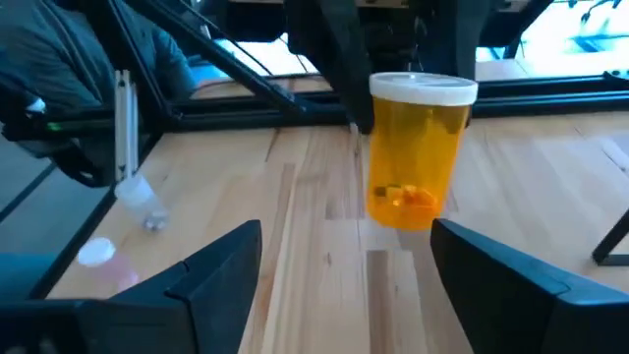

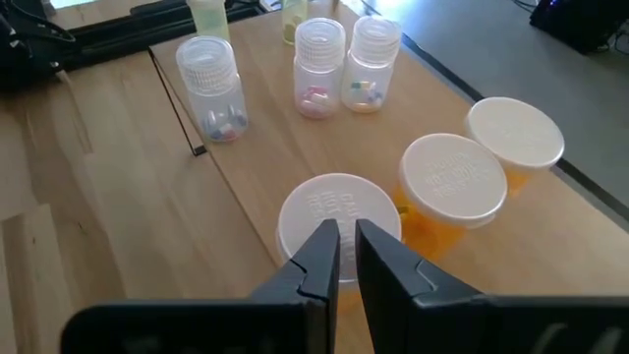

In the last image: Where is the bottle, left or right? left
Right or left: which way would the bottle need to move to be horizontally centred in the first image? right
